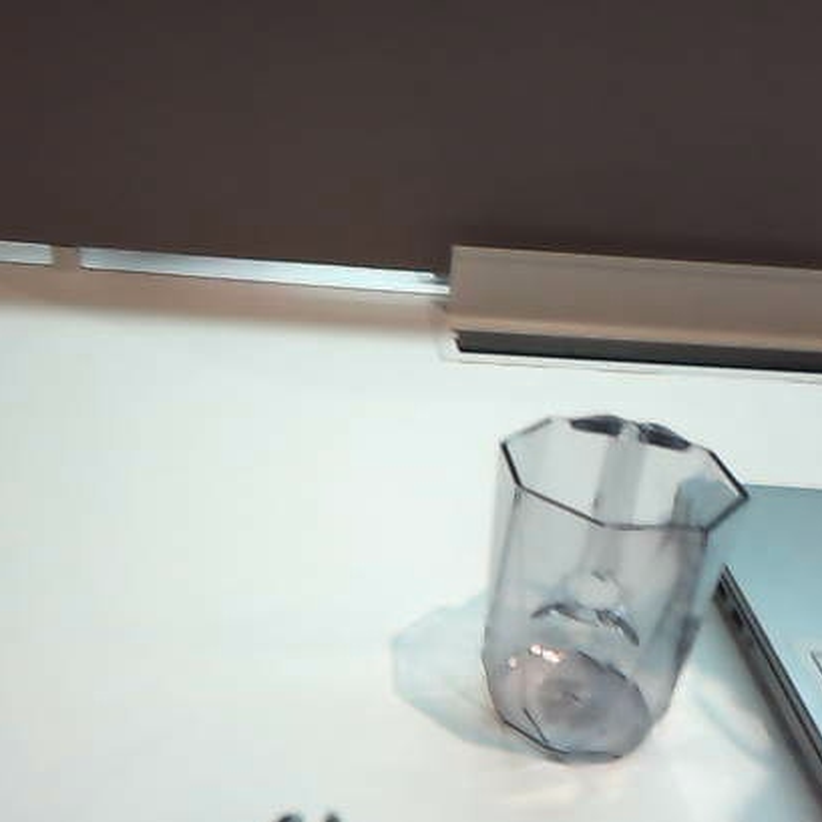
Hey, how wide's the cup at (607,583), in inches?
Edge to edge, the cup at (607,583) spans 2.8 inches.
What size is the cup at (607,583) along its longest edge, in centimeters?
At full length, the cup at (607,583) measures close to 12.3 centimeters.
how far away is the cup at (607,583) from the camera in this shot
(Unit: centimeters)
The cup at (607,583) lies at roughly 28.7 centimeters from the camera.
